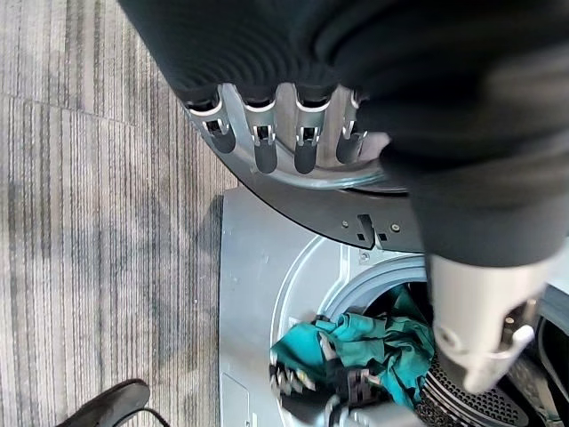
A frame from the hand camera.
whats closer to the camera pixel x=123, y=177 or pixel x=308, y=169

pixel x=308, y=169

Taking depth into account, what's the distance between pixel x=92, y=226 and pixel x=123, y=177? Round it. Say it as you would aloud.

nine centimetres

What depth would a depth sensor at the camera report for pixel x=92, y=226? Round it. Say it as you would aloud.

forty-one centimetres

